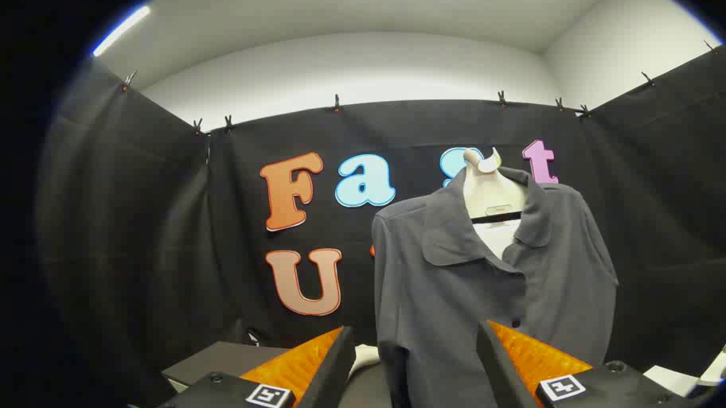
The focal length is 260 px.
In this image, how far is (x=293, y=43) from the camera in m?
1.833

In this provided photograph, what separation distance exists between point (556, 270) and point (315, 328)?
40.19 inches

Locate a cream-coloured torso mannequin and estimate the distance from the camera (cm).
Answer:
[491, 193], 42.8 cm

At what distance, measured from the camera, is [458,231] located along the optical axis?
1.296ft

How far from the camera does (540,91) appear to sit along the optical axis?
5.371ft

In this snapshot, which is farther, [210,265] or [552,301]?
[210,265]

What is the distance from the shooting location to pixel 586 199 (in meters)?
0.964

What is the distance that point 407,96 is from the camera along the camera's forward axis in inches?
48.75

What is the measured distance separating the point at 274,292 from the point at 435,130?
1.129 meters

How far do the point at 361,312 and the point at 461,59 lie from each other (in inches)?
86.83

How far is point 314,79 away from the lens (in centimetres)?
170.4

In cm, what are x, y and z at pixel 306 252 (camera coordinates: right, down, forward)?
(-25.0, 23.2, 109.0)

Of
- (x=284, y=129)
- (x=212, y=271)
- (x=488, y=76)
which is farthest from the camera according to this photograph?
(x=488, y=76)

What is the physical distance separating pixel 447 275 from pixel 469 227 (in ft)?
0.316

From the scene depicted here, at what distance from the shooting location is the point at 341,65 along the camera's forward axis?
1.744 metres

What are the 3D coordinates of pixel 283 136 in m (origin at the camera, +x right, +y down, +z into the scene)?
(-0.405, -0.385, 1.228)

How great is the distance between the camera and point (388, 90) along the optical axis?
167.1 cm
